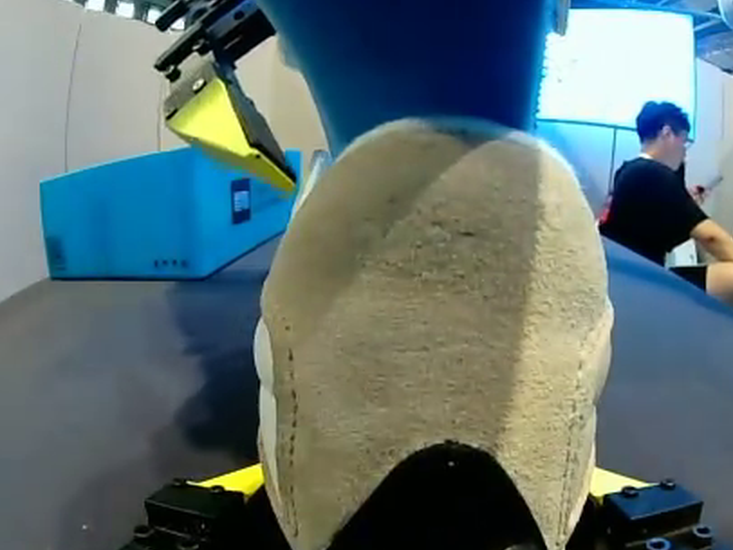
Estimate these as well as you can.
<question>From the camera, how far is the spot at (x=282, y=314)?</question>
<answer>The depth is 7.2 cm.</answer>
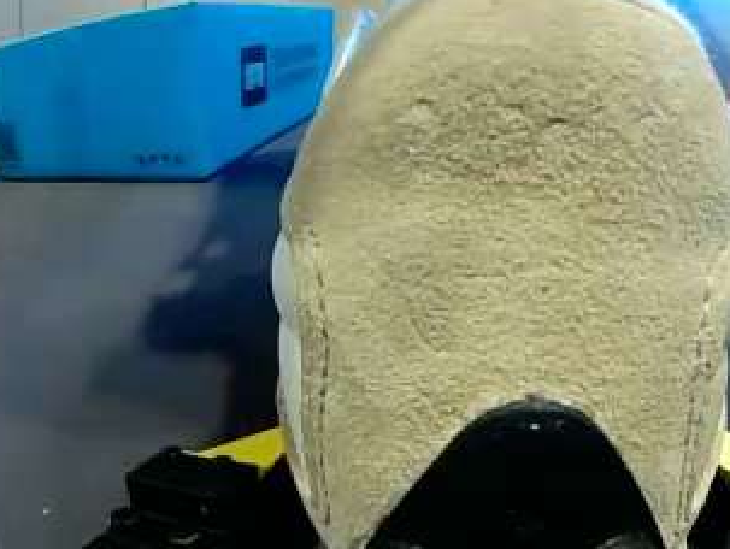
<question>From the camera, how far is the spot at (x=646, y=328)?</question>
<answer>The depth is 5.9 cm.</answer>
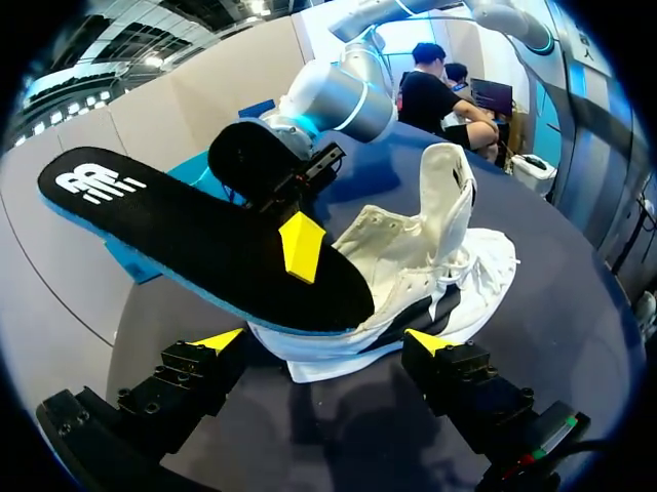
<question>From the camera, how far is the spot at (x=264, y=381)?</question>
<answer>The depth is 19.5 cm.</answer>
